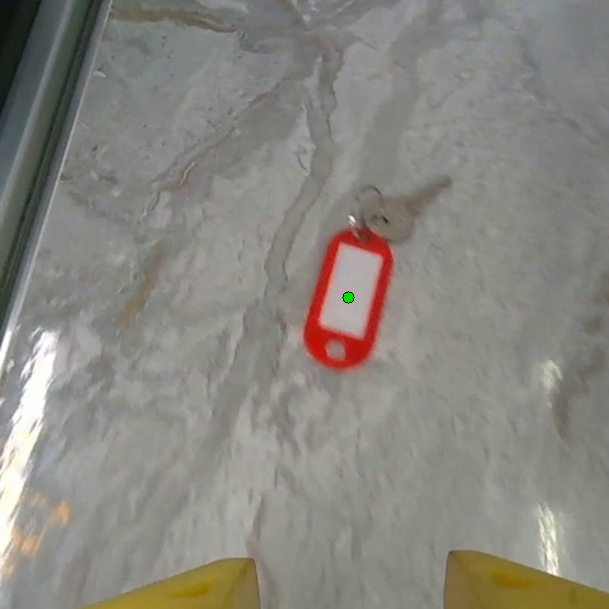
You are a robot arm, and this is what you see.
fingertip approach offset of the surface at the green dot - 10.7 cm.
